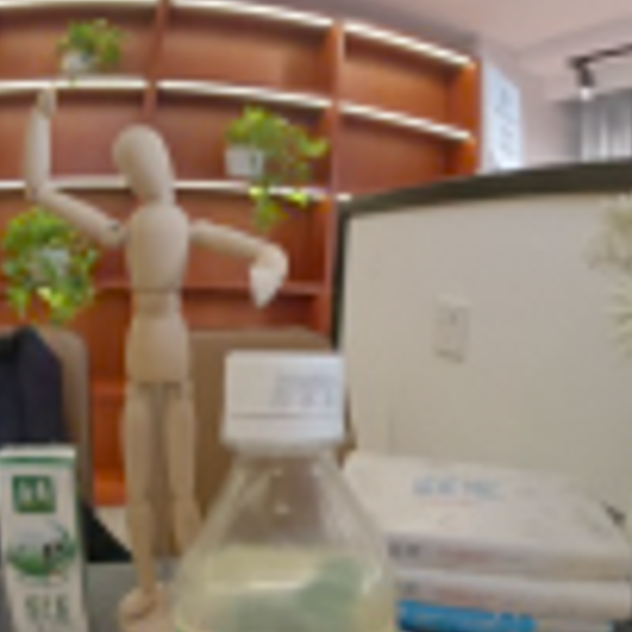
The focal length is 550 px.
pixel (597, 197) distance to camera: 25 inches.
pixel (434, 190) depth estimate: 38 inches.
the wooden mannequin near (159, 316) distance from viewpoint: 12 inches.
